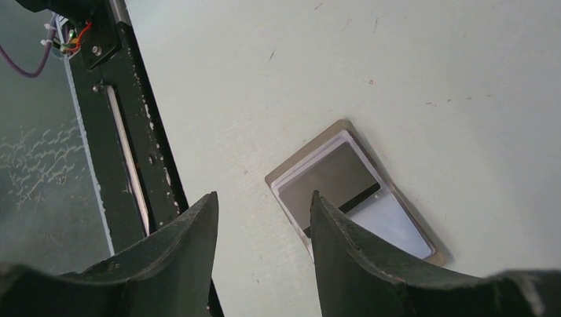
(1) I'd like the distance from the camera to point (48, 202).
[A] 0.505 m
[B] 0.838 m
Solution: [A]
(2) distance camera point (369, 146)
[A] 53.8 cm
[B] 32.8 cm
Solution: [B]
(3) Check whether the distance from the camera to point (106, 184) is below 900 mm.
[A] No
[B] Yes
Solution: [B]
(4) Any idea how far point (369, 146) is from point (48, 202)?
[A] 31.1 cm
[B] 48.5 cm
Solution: [B]
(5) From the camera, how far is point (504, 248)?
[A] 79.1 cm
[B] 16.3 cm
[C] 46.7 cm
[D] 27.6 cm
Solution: [D]
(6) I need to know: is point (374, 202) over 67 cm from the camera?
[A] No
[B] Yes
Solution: [A]
